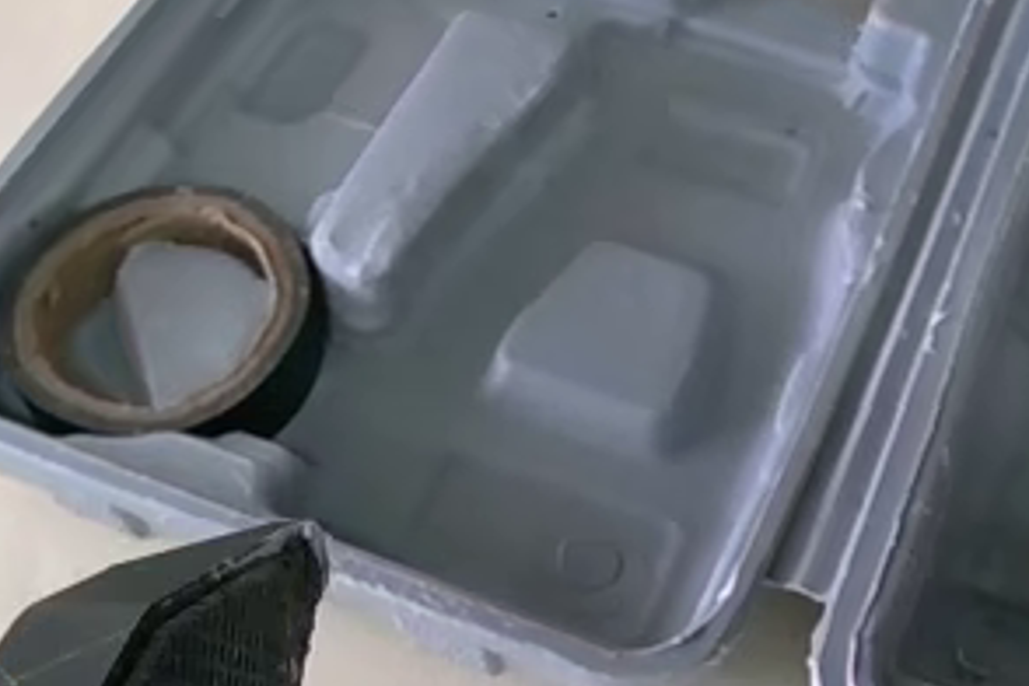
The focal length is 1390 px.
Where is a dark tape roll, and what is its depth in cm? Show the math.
Location: (64, 285)
Edges: (5, 305), (327, 315)
Size in the image = √((327 − 5)² + (315 − 305)²) = 322 px
Real size ≈ 4.3 cm
Depth = focal length × real size / size in the image = 1390 × 4.3 / 322 = 18.6 cm
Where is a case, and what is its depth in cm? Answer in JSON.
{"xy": [813, 218], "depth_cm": 20.6}
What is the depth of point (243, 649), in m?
0.085
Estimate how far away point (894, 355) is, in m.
0.180
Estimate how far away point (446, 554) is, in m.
0.179
